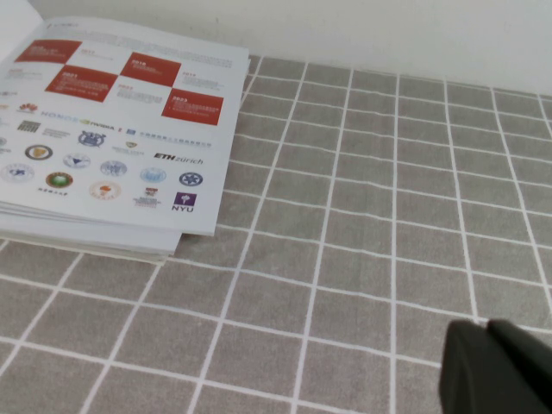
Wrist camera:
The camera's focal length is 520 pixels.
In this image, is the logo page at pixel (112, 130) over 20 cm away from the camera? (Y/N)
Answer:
Y
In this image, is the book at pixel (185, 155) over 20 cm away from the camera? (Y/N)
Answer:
Y
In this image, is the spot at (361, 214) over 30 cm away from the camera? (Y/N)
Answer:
Y
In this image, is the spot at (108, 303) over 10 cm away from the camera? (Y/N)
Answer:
Y
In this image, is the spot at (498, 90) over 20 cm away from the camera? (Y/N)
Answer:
Y
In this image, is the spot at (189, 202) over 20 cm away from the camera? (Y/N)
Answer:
Y
